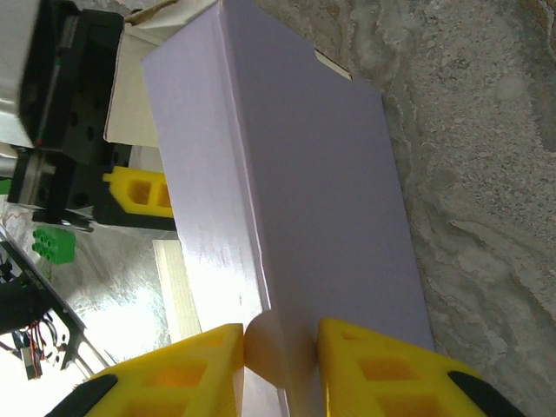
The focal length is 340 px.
[request] How much further away from here is the lavender wall at pixel [321, 174] than the spot at [202, 162]? Answer in a sentence.
[reply] The depth gap between the spot at [202, 162] and the farther lavender wall at pixel [321, 174] is 2.4 centimetres.
[request] Estimate how far from the lens the spot at [276, 135] is. Use a full sentence.
[reply] The camera's distance to the spot at [276, 135] comes out to 9.7 centimetres.
[request] In terms of distance to the camera, which is greater: the spot at [371, 347] or the spot at [453, 246]? Answer in a sentence.
[reply] Comparing how far the spot at [371, 347] and the spot at [453, 246] are from the camera, the farther is the spot at [453, 246].
[request] What is the distance between the camera and the spot at [483, 305]? Answer in a sentence.
[reply] Looking through the camera, the spot at [483, 305] is about 18.4 centimetres away.
[request] Give me the range from the camera to the spot at [352, 298]. Tell me briefly.
[reply] The spot at [352, 298] is at a depth of 12.1 centimetres.
[request] What distance separates the lavender wall at pixel [321, 174] from the spot at [352, 298]? Reply in plain English.
[reply] Straight-line distance, the lavender wall at pixel [321, 174] to the spot at [352, 298]: 4.6 centimetres.
[request] what depth is the spot at [463, 159] at
Answer in a sentence.
[reply] In this image, the depth of the spot at [463, 159] is roughly 18.4 centimetres.
